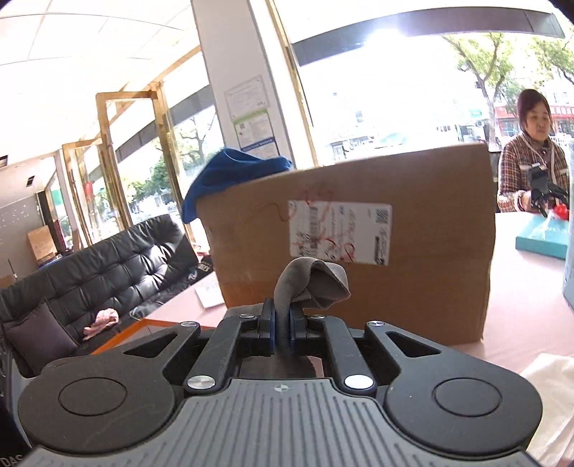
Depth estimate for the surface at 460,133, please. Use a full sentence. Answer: Relative to the camera, the surface at 460,133 sits at a depth of 2.72 m.
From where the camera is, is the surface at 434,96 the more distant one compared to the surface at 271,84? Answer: yep
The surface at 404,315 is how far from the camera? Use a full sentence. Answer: Judging by eye, the surface at 404,315 is 0.33 m from the camera.
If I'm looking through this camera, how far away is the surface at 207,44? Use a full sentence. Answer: Judging by eye, the surface at 207,44 is 1.58 m from the camera.
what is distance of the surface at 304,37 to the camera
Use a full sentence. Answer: The camera sees the surface at 304,37 at a depth of 2.86 m.
